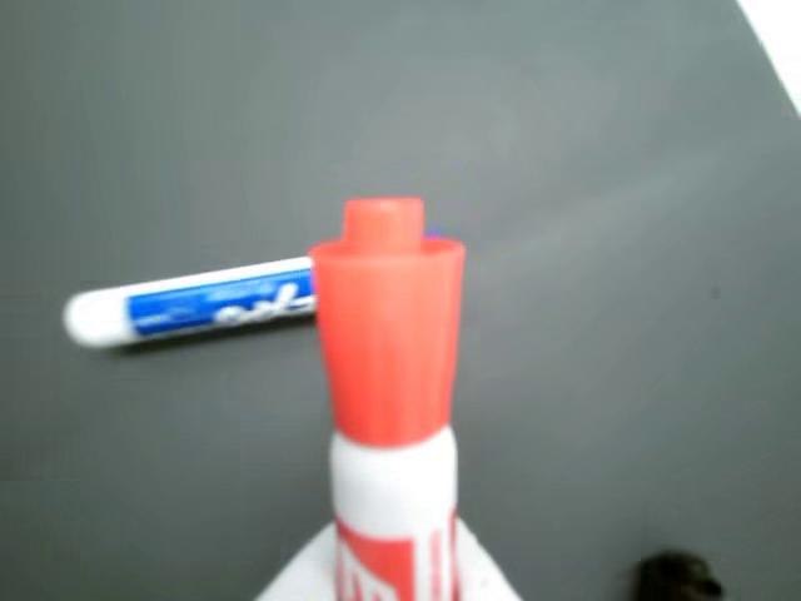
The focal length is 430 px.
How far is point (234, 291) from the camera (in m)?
0.125
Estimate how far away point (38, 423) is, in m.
0.159
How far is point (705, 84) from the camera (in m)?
0.124
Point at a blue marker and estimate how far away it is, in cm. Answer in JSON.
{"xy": [189, 304], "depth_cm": 12.8}
